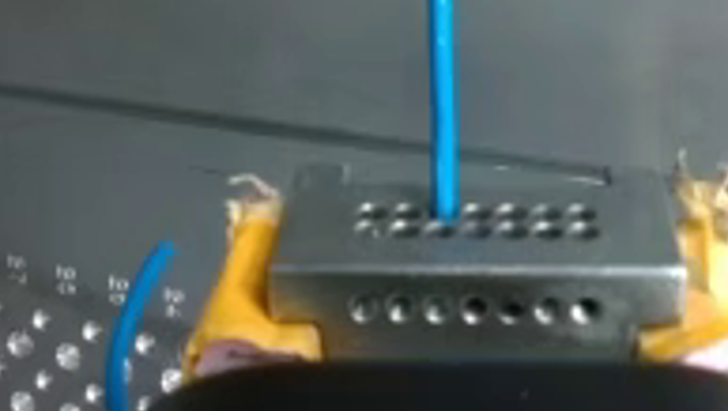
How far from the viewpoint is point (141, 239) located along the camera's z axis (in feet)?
1.098

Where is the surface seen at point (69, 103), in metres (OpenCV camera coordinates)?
(-0.085, -0.030, 0.337)

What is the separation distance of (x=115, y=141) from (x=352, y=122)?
0.080m

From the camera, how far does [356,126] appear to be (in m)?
0.289

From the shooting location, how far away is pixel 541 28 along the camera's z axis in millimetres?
258

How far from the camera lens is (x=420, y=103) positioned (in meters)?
0.278

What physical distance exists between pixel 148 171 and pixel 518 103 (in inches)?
4.57

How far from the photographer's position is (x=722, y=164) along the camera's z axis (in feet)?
0.800

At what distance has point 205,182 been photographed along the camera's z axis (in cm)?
31.8

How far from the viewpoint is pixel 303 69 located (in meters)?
0.293

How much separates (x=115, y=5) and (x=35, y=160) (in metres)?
0.058

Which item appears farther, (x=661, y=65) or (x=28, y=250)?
(x=28, y=250)

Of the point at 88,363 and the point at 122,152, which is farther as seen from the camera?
the point at 88,363

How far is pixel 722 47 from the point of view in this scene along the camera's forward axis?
238 mm

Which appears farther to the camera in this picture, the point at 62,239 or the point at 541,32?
the point at 62,239

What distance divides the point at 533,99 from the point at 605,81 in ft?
0.061

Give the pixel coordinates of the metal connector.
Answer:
(469, 262)

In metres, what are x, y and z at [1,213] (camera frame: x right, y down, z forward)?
(-0.111, 0.002, 0.361)
